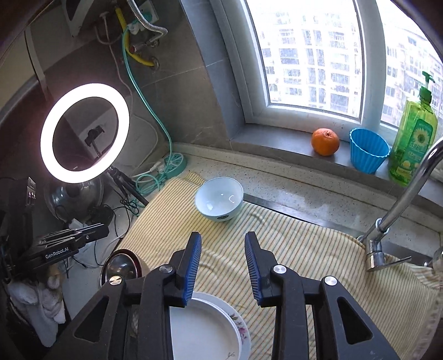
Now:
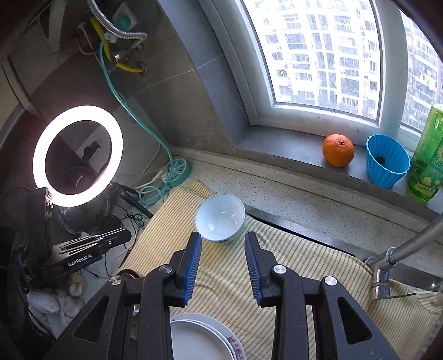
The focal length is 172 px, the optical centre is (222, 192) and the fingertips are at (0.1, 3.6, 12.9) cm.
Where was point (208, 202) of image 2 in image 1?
[207, 185]
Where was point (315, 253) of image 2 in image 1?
[309, 230]
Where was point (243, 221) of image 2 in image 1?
[240, 201]
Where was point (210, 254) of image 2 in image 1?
[208, 233]
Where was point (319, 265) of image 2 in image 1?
[314, 240]
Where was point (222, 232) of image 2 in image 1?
[220, 211]
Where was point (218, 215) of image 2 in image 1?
[217, 196]
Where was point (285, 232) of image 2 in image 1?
[279, 213]
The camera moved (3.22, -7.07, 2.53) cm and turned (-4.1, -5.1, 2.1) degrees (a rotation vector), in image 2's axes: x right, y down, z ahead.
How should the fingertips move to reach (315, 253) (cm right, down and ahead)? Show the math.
Same point in image 1: (309, 230)
Lens distortion: too large to triangulate
Estimated depth ≈ 29.0 cm
Right of the camera ≈ 18.6 cm
Down from the camera ≈ 12.2 cm
Offset = (right, down, depth) - fingertips = (18.6, 12.2, 29.0) - (0.1, 3.6, 12.9) = (18.5, 8.6, 16.1) cm
Between the fingers? no
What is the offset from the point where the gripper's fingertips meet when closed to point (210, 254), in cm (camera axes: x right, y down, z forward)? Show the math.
Same point in image 1: (208, 233)
Lens distortion: small
With the camera's turn undone = (208, 233) rotated by (4.1, 5.1, -2.1) degrees = (225, 220)
Shift in y = 220 - 254 = -34 px
Pixels from centre = 220 - 192 = 28 px
Depth = (focal length × move down - pixels from centre × move ahead) / shift = (172 × (-7.07) - 28 × 2.53) / (-34) = (-1216.04 - 70.84) / (-34) = -1286.88 / (-34) = 37.8 cm
Right of the camera ≈ -2.9 cm
Down from the camera ≈ 14.3 cm
Offset = (right, down, depth) - fingertips = (-2.9, 14.3, 37.8) - (0.1, 3.6, 12.9) = (-3.0, 10.7, 24.9) cm
Between the fingers? no
